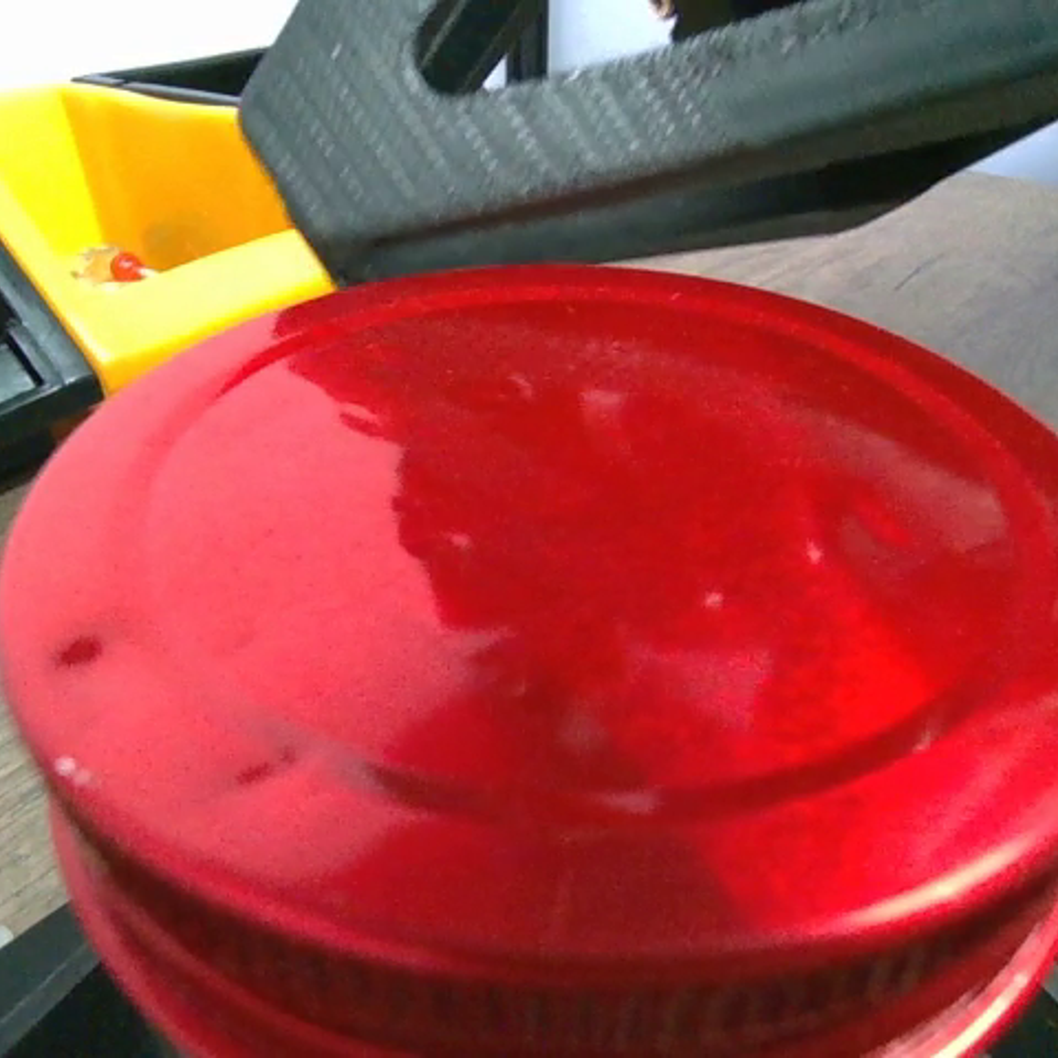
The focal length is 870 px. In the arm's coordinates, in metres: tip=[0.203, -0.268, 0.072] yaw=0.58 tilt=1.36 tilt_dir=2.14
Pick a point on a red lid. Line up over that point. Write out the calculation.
Red lid: at (514, 651)
Going straight down, the gripper lands at: (556, 851)
Error right in the picture ≈ -0.004 m
Error up in the picture ≈ -0.022 m, ignoring height (the point only appears above the landing spot because of the viewpoint)
Picture right, in the arm's axes = (cos(yaw), sin(yaw)) = (cos(0.58), sin(0.58)) = (0.836, 0.548)
Picture up, in the arm's axes = (-sin(yaw), cos(yaw)) = (-0.548, 0.836)
Move = error right · picture right + error up · picture up = -0.004 · (0.836, 0.548) + (-0.022) · (-0.548, 0.836) = (0.009, -0.021) m
Target = tip + move = (0.203, -0.268) + (0.009, -0.021) = (0.212, -0.289) m
Distance to move = √(0.009² + (-0.021)²) = 0.023 m
Lined up already (within 0.02 m)? 0.023 ≥ 0.02, so no
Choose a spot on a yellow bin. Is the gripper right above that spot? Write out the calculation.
Yellow bin: at (69, 166)
Going straight down, the gripper lands at: (556, 851)
Error right in the picture ≈ -0.221 m
Error up in the picture ≈ 0.360 m
Picture right, in the arm's axes = (cos(yaw), sin(yaw)) = (cos(0.58), sin(0.58)) = (0.836, 0.548)
Picture up, in the arm's axes = (-sin(yaw), cos(yaw)) = (-0.548, 0.836)
Move = error right · picture right + error up · picture up = -0.221 · (0.836, 0.548) + 0.360 · (-0.548, 0.836) = (-0.382, 0.180) m
Target = tip + move = (0.203, -0.268) + (-0.382, 0.180) = (-0.179, -0.088) m
Distance to move = √((-0.382)² + 0.180²) = 0.422 m
Lined up (within 0.02 m)? 0.422 ≥ 0.02, so no
